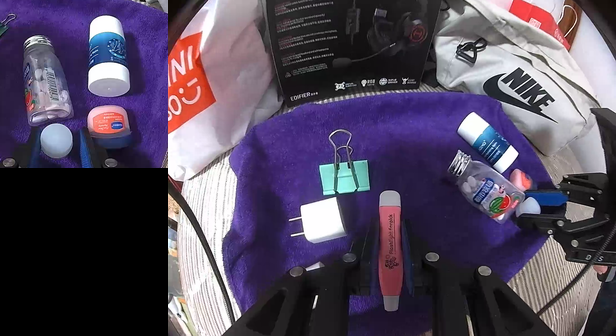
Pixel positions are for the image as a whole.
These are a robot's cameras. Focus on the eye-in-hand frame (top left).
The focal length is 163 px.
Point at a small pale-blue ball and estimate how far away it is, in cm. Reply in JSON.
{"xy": [56, 140], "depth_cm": 10.3}
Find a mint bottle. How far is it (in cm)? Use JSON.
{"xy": [45, 80], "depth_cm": 12.3}
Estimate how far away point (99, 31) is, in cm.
13.8
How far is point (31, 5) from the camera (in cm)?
21.6
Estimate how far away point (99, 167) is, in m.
0.075
